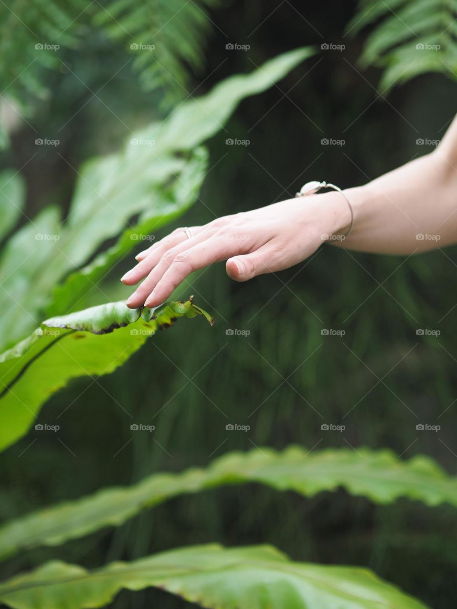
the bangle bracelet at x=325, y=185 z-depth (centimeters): 60
